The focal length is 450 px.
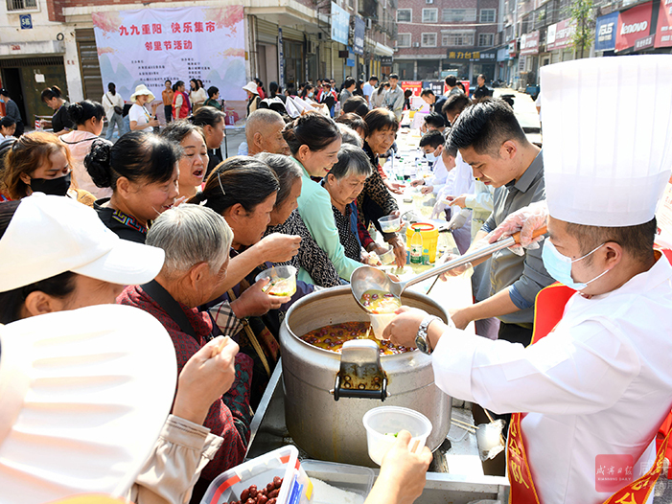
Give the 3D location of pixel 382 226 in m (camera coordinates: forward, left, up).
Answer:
(3.52, -0.37, 0.20)

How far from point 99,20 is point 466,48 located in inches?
2044

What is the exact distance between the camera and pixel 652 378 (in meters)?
1.15

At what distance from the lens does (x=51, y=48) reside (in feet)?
53.2

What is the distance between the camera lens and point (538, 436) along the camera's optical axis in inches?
56.1

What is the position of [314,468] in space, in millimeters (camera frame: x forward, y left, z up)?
(1500, 69, -716)

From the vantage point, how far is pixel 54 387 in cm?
63

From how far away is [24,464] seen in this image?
0.57 metres

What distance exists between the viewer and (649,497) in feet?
4.65

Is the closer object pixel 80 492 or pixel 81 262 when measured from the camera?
pixel 80 492

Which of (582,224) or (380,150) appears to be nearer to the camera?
(582,224)

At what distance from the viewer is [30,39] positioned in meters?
16.7

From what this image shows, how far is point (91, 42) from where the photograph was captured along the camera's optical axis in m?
16.1

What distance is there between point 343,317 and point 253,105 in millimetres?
6380

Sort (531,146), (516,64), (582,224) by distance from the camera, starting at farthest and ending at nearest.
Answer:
(516,64)
(531,146)
(582,224)

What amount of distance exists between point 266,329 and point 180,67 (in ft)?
47.8

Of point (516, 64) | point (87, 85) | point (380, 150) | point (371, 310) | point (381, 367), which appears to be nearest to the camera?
point (381, 367)

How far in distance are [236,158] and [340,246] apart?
3.03 ft

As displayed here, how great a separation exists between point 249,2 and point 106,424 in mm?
15598

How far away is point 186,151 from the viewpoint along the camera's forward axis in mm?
3530

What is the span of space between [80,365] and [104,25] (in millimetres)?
17387

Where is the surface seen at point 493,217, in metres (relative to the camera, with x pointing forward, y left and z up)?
(3.01, -1.05, 0.23)

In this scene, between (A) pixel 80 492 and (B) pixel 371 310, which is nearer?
(A) pixel 80 492
